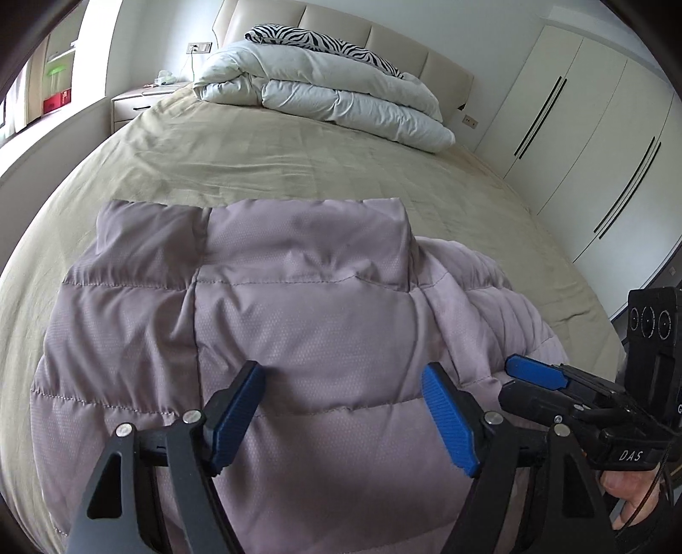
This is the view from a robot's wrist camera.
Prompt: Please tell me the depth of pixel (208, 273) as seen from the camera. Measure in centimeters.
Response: Close to 13.7 cm.

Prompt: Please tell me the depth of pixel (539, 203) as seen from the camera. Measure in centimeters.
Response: Close to 143.1 cm.

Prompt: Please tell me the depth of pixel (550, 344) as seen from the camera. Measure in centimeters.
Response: Close to 22.1 cm.

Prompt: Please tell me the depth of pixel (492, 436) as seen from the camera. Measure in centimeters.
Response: Close to 6.0 cm.

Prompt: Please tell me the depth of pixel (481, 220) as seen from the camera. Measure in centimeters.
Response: Close to 61.4 cm.

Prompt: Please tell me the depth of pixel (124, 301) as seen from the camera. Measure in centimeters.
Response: Close to 10.3 cm.

